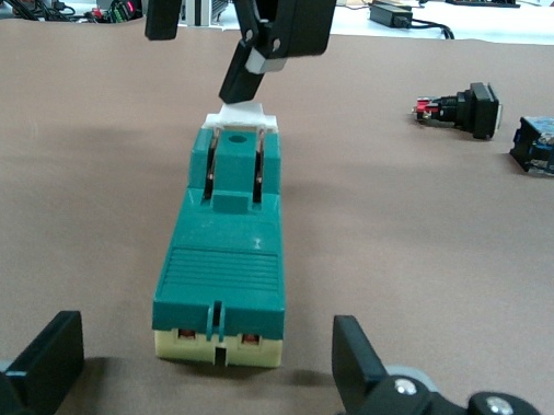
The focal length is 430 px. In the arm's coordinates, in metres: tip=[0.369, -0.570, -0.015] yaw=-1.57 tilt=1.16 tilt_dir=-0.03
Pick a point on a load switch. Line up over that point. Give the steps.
Load switch: pixel (220, 261)
Where the gripper would land: (207, 338)
Offset right in the image ~ 0.004 m
Offset up in the image ~ 0.004 m
Image right, in the arm's axes = (cos(yaw), sin(yaw)) = (cos(-1.57), sin(-1.57)) = (0.001, -1.000)
Image up, in the arm's axes = (-sin(yaw), cos(yaw)) = (1.000, 0.001)
Move = offset right * image right + offset up * image up = 0.004 * (0.001, -1.000) + 0.004 * (1.000, 0.001) = (0.004, -0.004) m
Target = tip + move = (0.369, -0.570) + (0.004, -0.004) = (0.373, -0.574) m
Length of the move = sqrt(0.004**2 + (-0.004)**2) = 0.006 m
Lined up before moving (within 0.02 m)? 0.006 < 0.02, so yes
